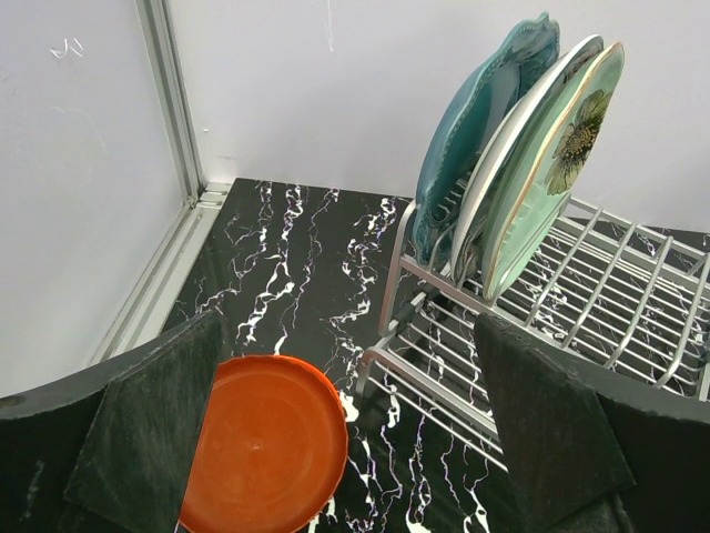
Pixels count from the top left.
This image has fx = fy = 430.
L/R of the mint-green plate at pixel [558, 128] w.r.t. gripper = right
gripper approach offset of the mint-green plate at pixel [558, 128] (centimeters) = 13.6
